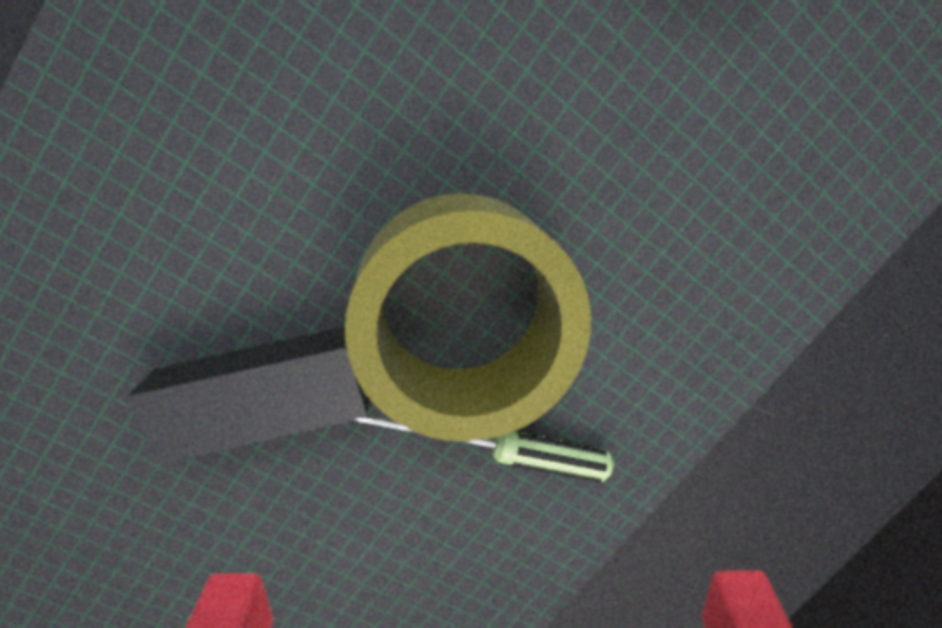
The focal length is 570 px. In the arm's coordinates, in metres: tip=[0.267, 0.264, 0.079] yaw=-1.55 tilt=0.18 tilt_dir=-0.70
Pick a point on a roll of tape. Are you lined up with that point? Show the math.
Roll of tape: at (491, 384)
Spot straight below the gripper: (441, 312)
Gap right in the image ≈ 0.021 m
Gap up in the image ≈ -0.029 m
Image right, in the arm's axes = (cos(yaw), sin(yaw)) = (cos(-1.55), sin(-1.55)) = (0.021, -1.000)
Image up, in the arm's axes = (-sin(yaw), cos(yaw)) = (1.000, 0.021)
Move = gap right · image right + gap up · image up = 0.021 · (0.021, -1.000) + (-0.029) · (1.000, 0.021) = (-0.029, -0.022) m
Goal = tip + move = (0.267, 0.264) + (-0.029, -0.022) = (0.238, 0.242) m
Length of the move = √((-0.029)² + (-0.022)²) = 0.036 m
Lined up (within 0.02 m)? 0.036 ≥ 0.02, so no
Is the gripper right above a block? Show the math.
Block: at (248, 396)
Spot straight below the gripper: (441, 312)
Gap right in the image ≈ -0.088 m
Gap up in the image ≈ -0.025 m
Image right, in the arm's axes = (cos(yaw), sin(yaw)) = (cos(-1.55), sin(-1.55)) = (0.021, -1.000)
Image up, in the arm's axes = (-sin(yaw), cos(yaw)) = (1.000, 0.021)
Move = gap right · image right + gap up · image up = -0.088 · (0.021, -1.000) + (-0.025) · (1.000, 0.021) = (-0.027, 0.087) m
Goal = tip + move = (0.267, 0.264) + (-0.027, 0.087) = (0.240, 0.351) m
Length of the move = √((-0.027)² + 0.087²) = 0.091 m
Lined up (within 0.02 m)? 0.091 ≥ 0.02, so no
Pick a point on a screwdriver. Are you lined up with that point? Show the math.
Screwdriver: at (539, 452)
Spot straight below the gripper: (441, 312)
Gap right in the image ≈ 0.046 m
Gap up in the image ≈ -0.073 m
Image right, in the arm's axes = (cos(yaw), sin(yaw)) = (cos(-1.55), sin(-1.55)) = (0.021, -1.000)
Image up, in the arm's axes = (-sin(yaw), cos(yaw)) = (1.000, 0.021)
Move = gap right · image right + gap up · image up = 0.046 · (0.021, -1.000) + (-0.073) · (1.000, 0.021) = (-0.072, -0.048) m
Goal = tip + move = (0.267, 0.264) + (-0.072, -0.048) = (0.195, 0.216) m
Length of the move = √((-0.072)² + (-0.048)²) = 0.087 m
Lined up (within 0.02 m)? 0.087 ≥ 0.02, so no
